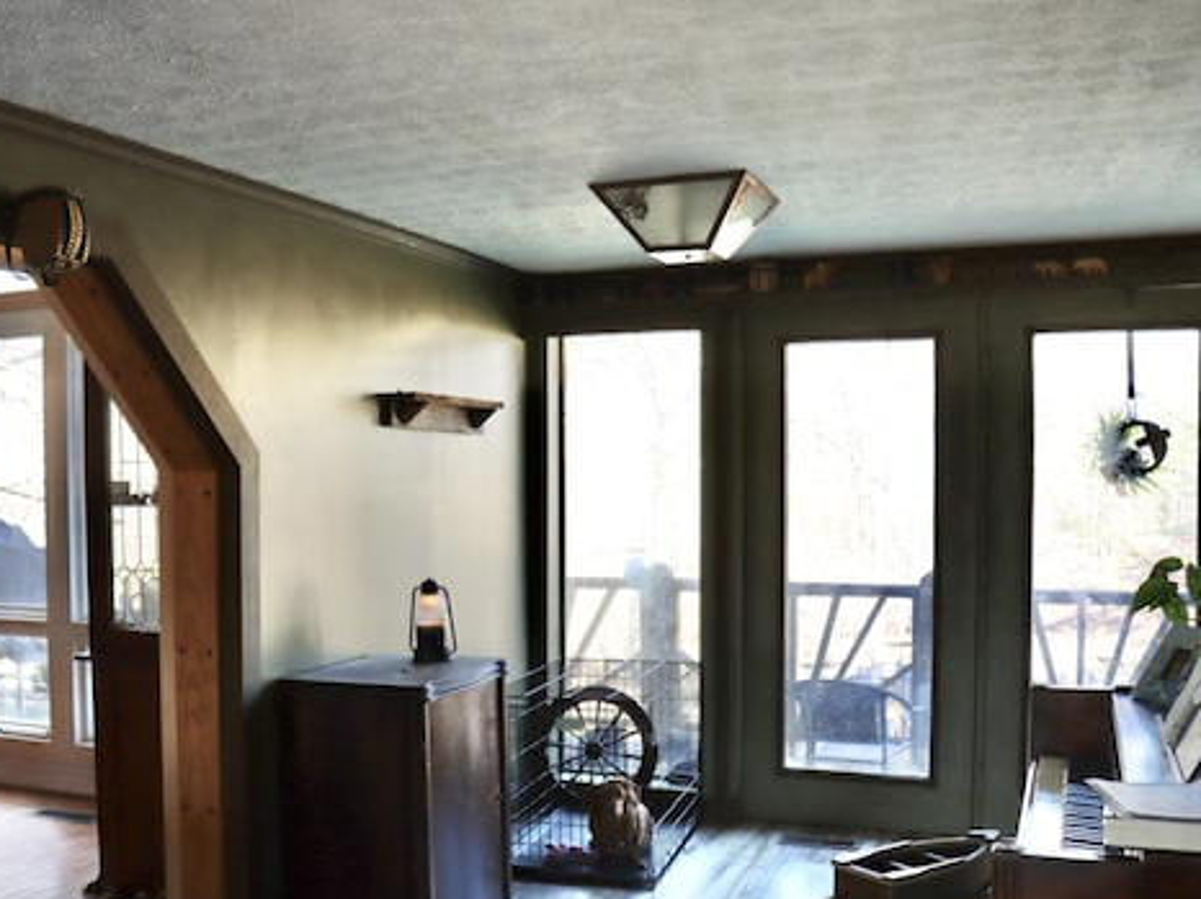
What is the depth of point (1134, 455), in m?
5.172
